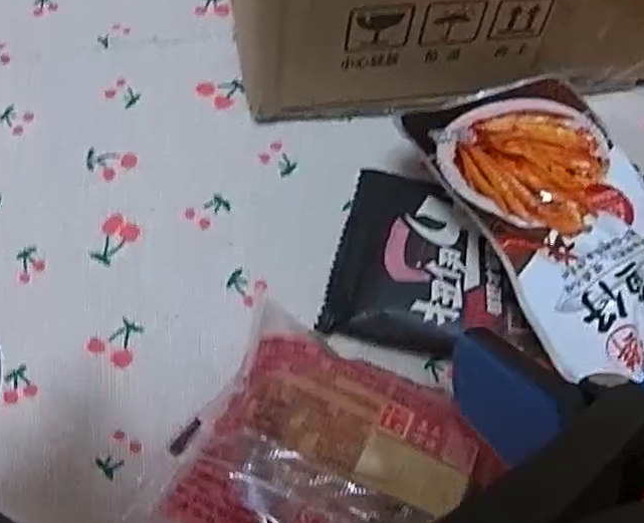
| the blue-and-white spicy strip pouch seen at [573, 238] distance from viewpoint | 20.6 cm |
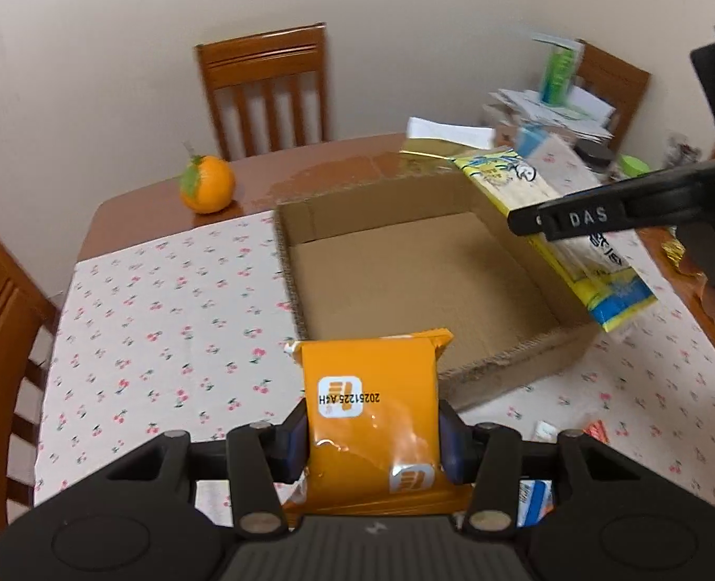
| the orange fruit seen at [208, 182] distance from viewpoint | 47.7 cm |
